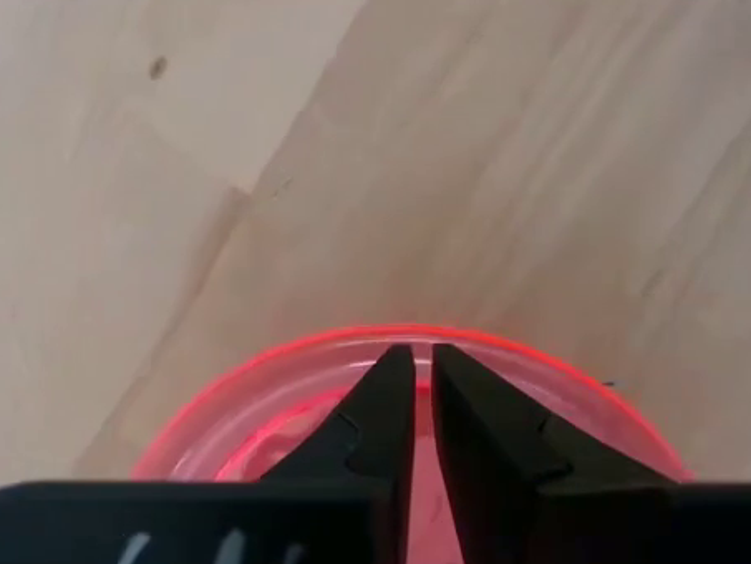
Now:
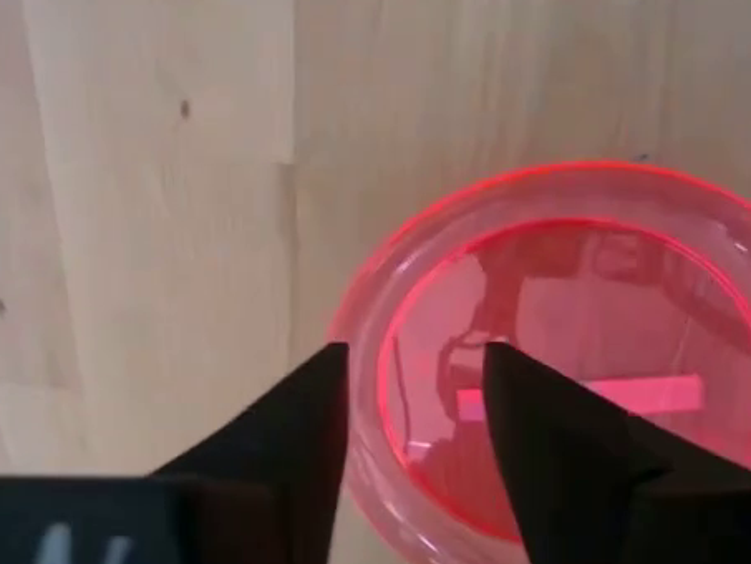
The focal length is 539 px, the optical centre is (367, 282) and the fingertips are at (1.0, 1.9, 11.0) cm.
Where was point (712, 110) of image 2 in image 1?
[690, 371]
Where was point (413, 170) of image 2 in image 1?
[379, 275]
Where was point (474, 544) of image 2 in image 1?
out of view
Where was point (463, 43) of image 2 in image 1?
[497, 172]
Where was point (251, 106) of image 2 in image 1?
[236, 110]
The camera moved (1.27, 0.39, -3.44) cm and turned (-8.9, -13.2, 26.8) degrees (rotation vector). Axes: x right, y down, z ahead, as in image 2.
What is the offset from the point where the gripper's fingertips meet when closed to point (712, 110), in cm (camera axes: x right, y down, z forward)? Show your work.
Match in image 1: (690, 371)
Lens distortion: small
Without the rotation = (690, 371) rotated by (8.9, 13.2, -26.8) degrees = (876, 79)
Parallax in x = 876 - 712 = 164 px
Pixels from centre = 876 - 367 = 509 px
Depth = (focal length * move right - pixels from centre * move ahead) / parallax = (539 * 1.27 - 509 * (-3.44)) / 164 = (684.53 - (-1750.96)) / 164 = 2435.49 / 164 = 14.9 cm
Right of the camera: about 9.7 cm
Down from the camera: about -4.8 cm
Offset = (right, down, depth) - fingertips = (9.7, -4.8, 14.9) - (1.0, 1.9, 11.0) = (8.7, -6.7, 3.9) cm
Is that point where the fingertips would close? no
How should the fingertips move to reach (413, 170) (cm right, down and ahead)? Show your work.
Match in image 1: (379, 275)
Lens distortion: small
Without the rotation = (379, 275) rotated by (8.9, 13.2, -26.8) degrees = (478, 157)
Parallax in x = 478 - 413 = 65 px
Pixels from centre = 478 - 367 = 111 px
Depth = (focal length * move right - pixels from centre * move ahead) / parallax = (539 * 1.27 - 111 * (-3.44)) / 65 = (684.53 - (-381.84)) / 65 = 1066.37 / 65 = 16.4 cm
Right of the camera = (x - centre x) * depth / focal length = (413 - 367) * 16.4 / 539 = 1.4 cm
Down from the camera = (y - centre y) * depth / focal length = (170 - 282) * 16.4 / 539 = -3.4 cm
Offset = (right, down, depth) - fingertips = (1.4, -3.4, 16.4) - (1.0, 1.9, 11.0) = (0.4, -5.3, 5.4) cm
Is that point where the fingertips would close? no
